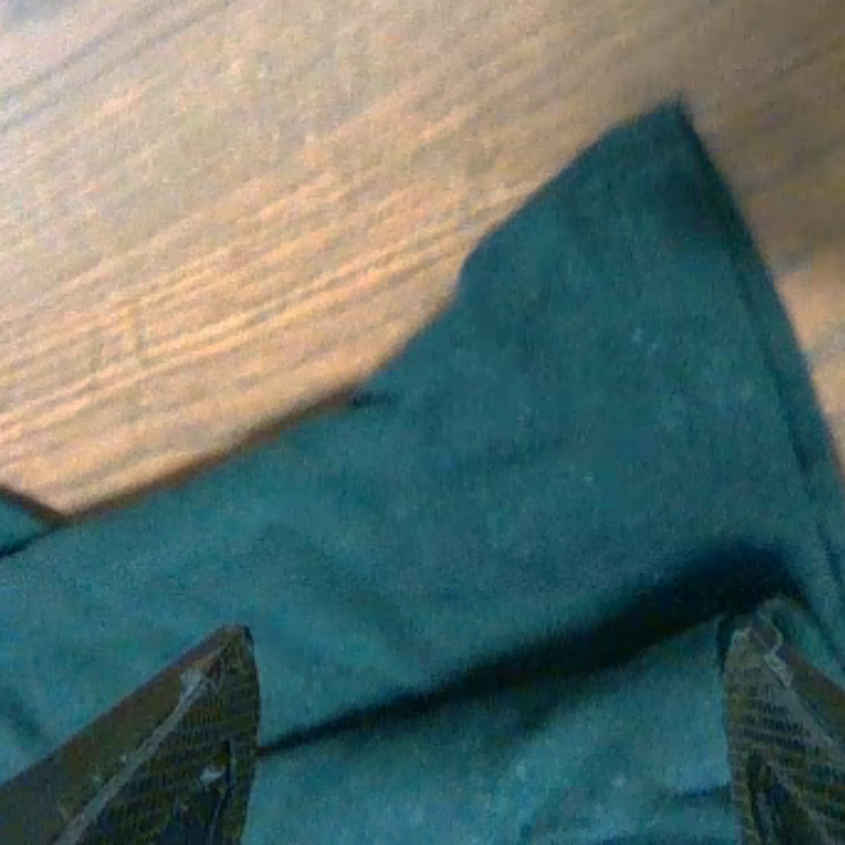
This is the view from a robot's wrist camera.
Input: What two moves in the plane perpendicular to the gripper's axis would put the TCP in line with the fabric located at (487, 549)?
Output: Left 1 millimetre, then down 66 millimetres.
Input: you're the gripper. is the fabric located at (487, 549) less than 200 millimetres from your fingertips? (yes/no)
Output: Yes.
